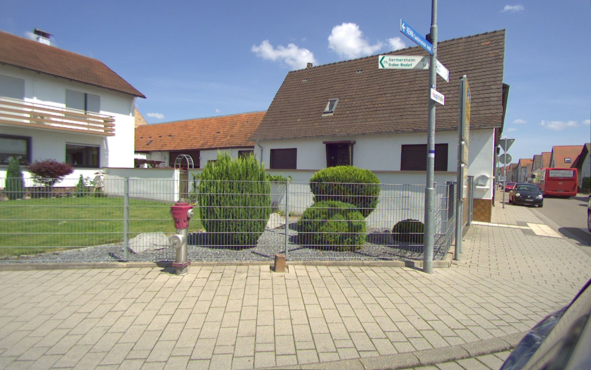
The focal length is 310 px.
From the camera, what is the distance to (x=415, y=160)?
42.0ft

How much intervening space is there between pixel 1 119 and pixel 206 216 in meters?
14.0

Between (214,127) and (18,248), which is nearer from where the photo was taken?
(18,248)

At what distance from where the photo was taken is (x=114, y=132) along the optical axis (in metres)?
18.7

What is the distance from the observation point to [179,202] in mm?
4296

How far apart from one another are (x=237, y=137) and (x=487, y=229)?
55.8 ft

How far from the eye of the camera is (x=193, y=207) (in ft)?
14.5

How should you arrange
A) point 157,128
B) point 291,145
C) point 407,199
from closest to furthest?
point 407,199
point 291,145
point 157,128

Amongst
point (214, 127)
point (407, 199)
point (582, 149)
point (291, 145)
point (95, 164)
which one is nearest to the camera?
point (407, 199)

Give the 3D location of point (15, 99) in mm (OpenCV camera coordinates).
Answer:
(-12537, -3557, 13867)

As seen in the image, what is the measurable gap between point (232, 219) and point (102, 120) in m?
16.7

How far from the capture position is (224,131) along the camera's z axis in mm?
23791

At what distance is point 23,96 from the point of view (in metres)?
15.1

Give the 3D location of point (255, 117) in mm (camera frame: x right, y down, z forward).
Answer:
(-2717, -4691, 23347)

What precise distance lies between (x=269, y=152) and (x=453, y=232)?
11.9m

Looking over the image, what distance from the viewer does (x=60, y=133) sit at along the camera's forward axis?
16.4 metres

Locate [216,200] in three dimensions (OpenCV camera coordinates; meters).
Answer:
(-1.37, 0.33, 5.55)

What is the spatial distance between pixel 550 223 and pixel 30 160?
2305 centimetres

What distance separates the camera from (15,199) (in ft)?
45.1

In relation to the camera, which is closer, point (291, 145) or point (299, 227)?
point (299, 227)

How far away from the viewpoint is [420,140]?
1259 centimetres

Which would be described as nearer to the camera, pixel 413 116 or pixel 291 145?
pixel 413 116

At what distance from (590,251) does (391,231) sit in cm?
413
